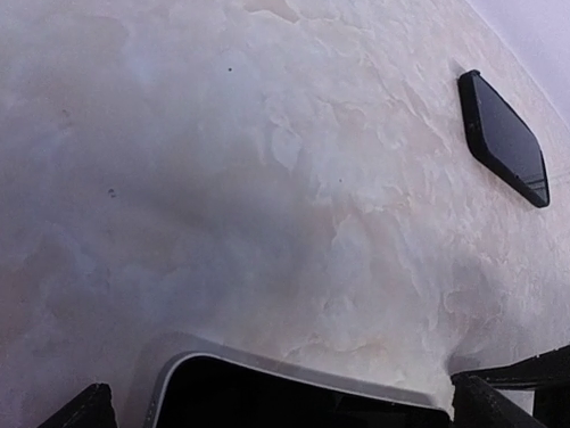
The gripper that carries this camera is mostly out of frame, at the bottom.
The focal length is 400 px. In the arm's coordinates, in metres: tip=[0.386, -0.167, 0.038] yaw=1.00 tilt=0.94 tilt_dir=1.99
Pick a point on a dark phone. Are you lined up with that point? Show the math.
Dark phone: at (501, 140)
Spot straight below the gripper: (230, 393)
Gap right in the picture ≈ 0.220 m
Gap up in the picture ≈ 0.145 m
Picture right, in the arm's axes = (cos(yaw), sin(yaw)) = (cos(1.00), sin(1.00)) = (0.540, 0.841)
Picture up, in the arm's axes = (-sin(yaw), cos(yaw)) = (-0.841, 0.540)
Move = gap right × picture right + gap up × picture up = 0.220 × (0.540, 0.841) + 0.145 × (-0.841, 0.540) = (-0.003, 0.263) m
Goal = tip + move = (0.386, -0.167) + (-0.003, 0.263) = (0.383, 0.096) m
Length of the move = √((-0.003)² + 0.263²) = 0.263 m
Lined up (within 0.02 m)? 0.263 ≥ 0.02, so no
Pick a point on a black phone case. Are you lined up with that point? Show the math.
Black phone case: at (468, 97)
Spot straight below the gripper: (230, 393)
Gap right in the picture ≈ 0.187 m
Gap up in the picture ≈ 0.171 m
Picture right, in the arm's axes = (cos(yaw), sin(yaw)) = (cos(1.00), sin(1.00)) = (0.540, 0.841)
Picture up, in the arm's axes = (-sin(yaw), cos(yaw)) = (-0.841, 0.540)
Move = gap right × picture right + gap up × picture up = 0.187 × (0.540, 0.841) + 0.171 × (-0.841, 0.540) = (-0.043, 0.250) m
Goal = tip + move = (0.386, -0.167) + (-0.043, 0.250) = (0.343, 0.083) m
Length of the move = √((-0.043)² + 0.250²) = 0.254 m
Lined up (within 0.02 m)? 0.254 ≥ 0.02, so no
